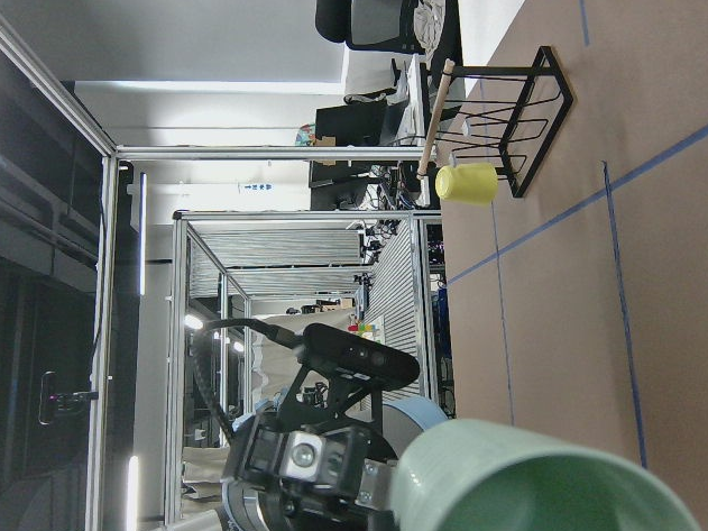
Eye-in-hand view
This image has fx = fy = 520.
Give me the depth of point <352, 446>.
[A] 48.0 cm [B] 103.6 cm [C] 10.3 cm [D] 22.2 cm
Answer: D
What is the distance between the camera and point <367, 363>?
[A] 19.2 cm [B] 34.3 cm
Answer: B
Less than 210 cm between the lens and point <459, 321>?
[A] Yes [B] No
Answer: A
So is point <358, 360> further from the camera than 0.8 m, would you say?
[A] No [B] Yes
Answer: A
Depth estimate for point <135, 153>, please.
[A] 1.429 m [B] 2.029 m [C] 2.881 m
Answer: A
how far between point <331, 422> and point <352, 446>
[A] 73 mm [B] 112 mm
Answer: B
